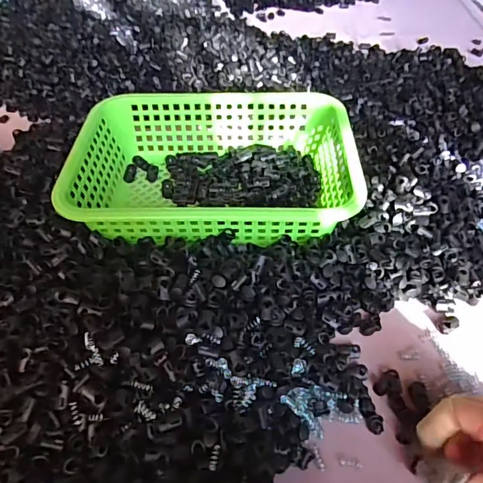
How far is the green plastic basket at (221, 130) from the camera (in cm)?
49.5
